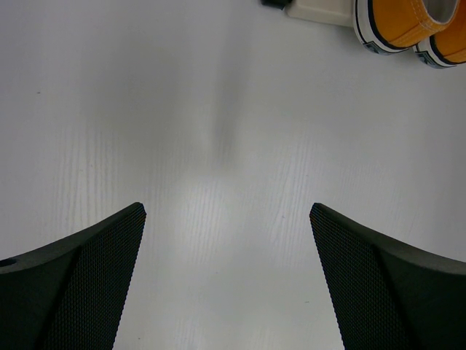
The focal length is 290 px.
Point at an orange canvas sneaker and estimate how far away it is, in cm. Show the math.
Pixel: (389, 25)
Edge pixels: (354, 27), (446, 27)
Size in pixels = 446 − 354 = 92 px
Real size ≈ 7.6 cm
Distance from the camera = focal length × real size ÷ size in pixels = 290 × 7.6 ÷ 92 = 24.0 cm
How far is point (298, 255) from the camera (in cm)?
34.2
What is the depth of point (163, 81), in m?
0.281
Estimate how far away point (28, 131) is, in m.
0.269
